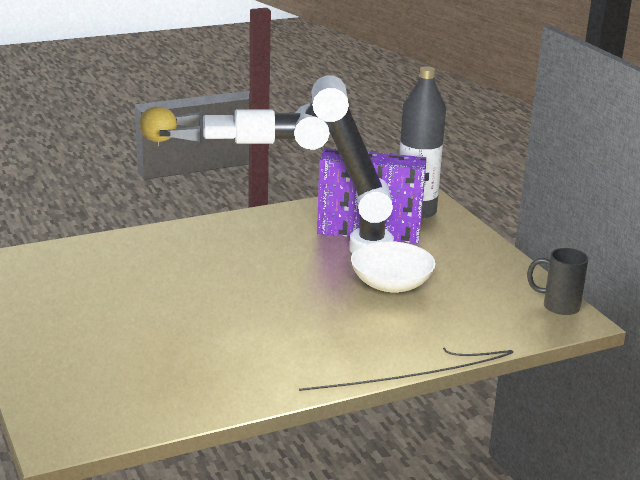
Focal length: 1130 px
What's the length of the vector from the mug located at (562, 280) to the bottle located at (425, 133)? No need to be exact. 0.5 m
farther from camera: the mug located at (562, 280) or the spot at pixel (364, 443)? the spot at pixel (364, 443)
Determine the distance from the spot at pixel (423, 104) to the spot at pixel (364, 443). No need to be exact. 1.2 m
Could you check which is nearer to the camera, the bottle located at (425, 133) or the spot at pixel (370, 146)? the bottle located at (425, 133)
